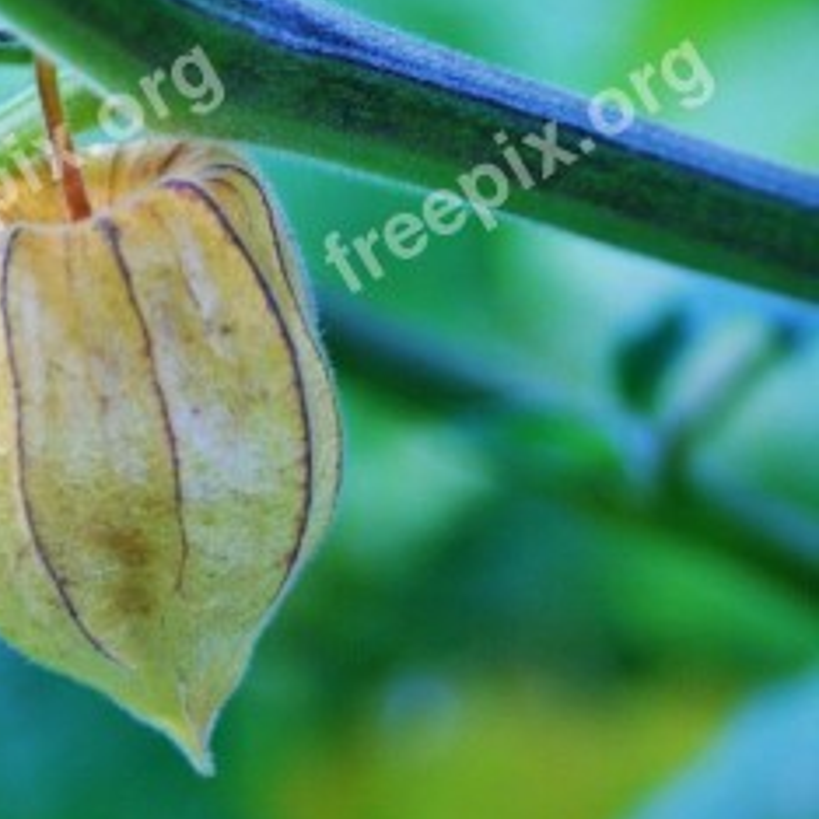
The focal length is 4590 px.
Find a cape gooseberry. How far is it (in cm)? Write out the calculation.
Position in the image: (110, 418)
Opposite edges: (54, 124), (201, 768)
Size in the image = sqrt((201 - 54)^2 + (768 - 124)^2) = 661 px
Actual size ≈ 4.3 cm
Depth = focal length * actual size / size in the image = 4590 * 4.3 / 661 = 29.9 cm
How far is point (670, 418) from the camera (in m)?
0.437
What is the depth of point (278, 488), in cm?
29.6
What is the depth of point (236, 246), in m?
0.298
